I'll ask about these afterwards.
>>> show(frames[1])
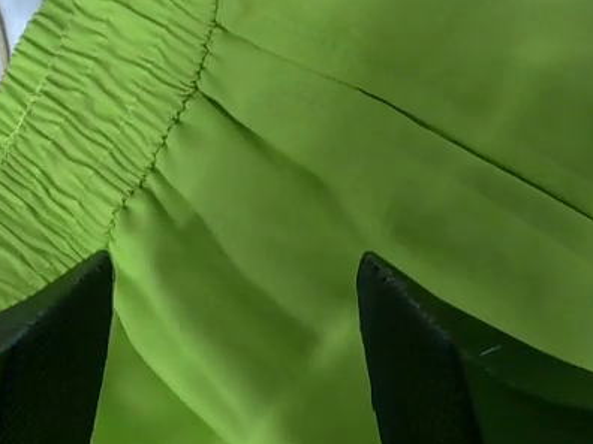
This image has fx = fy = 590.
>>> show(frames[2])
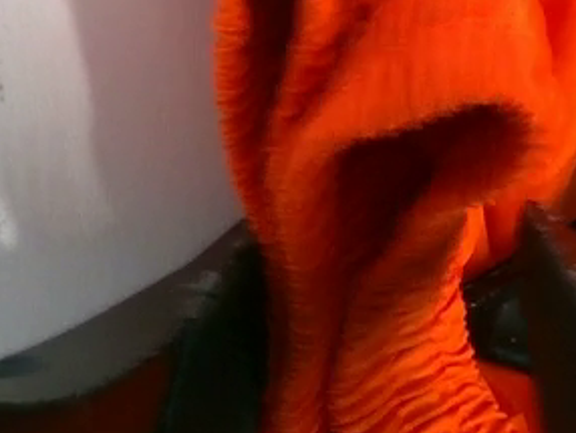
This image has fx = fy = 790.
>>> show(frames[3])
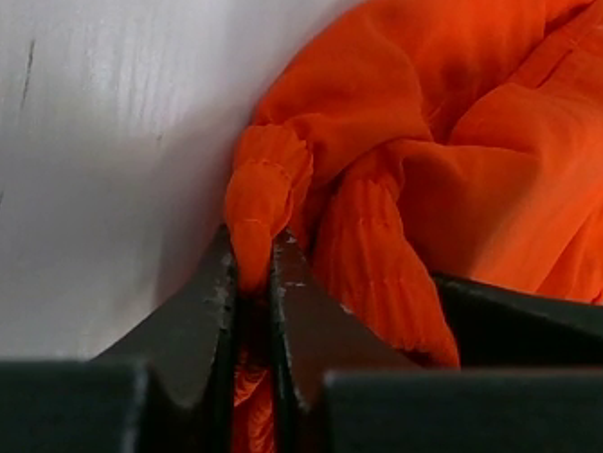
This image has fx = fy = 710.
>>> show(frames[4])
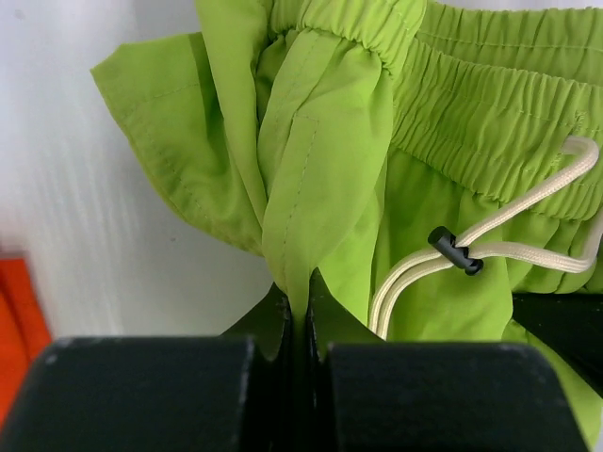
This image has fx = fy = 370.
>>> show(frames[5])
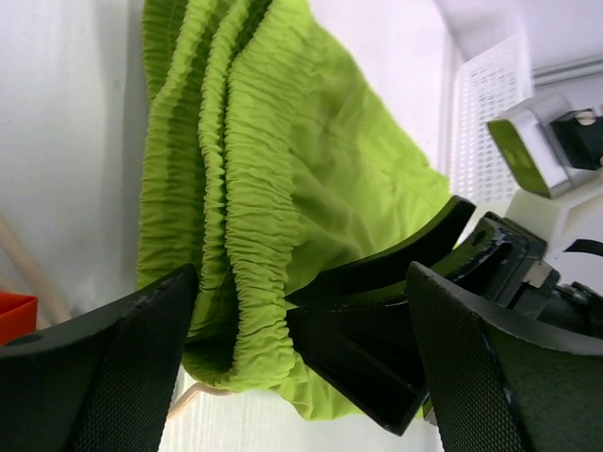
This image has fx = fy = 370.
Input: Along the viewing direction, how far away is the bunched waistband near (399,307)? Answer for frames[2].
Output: About 0.13 m.
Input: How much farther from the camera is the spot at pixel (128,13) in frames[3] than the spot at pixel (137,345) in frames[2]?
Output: 0.03 m.
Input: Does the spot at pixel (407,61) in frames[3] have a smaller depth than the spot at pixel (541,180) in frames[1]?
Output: No.
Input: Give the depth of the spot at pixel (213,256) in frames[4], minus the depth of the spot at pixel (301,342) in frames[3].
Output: 0.12 m.
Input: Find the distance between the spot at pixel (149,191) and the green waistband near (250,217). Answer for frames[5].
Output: About 0.04 m.
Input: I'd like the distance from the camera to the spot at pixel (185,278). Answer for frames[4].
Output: About 0.20 m.
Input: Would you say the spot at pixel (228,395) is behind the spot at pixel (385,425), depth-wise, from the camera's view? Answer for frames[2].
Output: No.
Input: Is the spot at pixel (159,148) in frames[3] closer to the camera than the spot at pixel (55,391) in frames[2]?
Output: No.
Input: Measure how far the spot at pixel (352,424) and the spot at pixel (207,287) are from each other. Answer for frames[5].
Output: About 0.24 m.
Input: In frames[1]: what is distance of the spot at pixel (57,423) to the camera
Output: About 0.10 m.
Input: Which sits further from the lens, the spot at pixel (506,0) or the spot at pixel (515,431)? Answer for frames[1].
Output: The spot at pixel (506,0).
